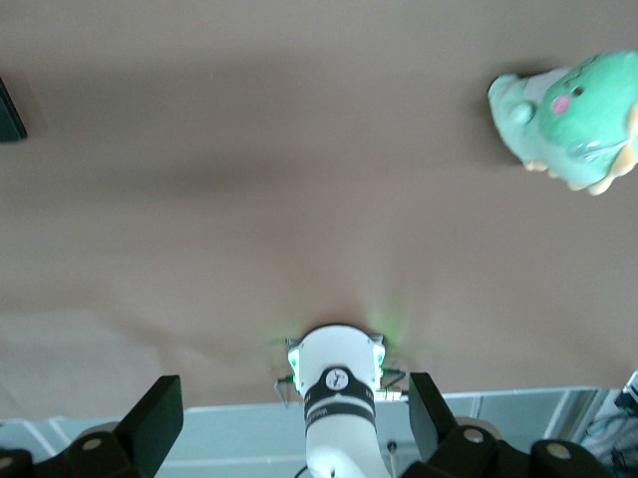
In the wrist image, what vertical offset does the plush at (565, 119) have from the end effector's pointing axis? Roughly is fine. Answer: 15 cm up
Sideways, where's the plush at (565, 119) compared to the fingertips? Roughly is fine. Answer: 25 cm to the right
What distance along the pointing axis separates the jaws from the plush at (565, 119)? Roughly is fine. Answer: About 22 cm
